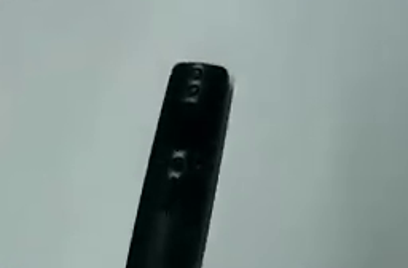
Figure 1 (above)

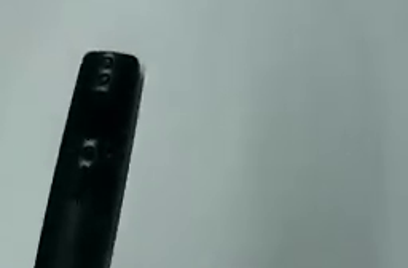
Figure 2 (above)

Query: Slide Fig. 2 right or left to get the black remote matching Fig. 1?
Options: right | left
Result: right
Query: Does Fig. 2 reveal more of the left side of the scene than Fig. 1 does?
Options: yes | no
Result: no
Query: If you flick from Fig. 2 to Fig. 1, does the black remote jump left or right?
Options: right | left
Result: right
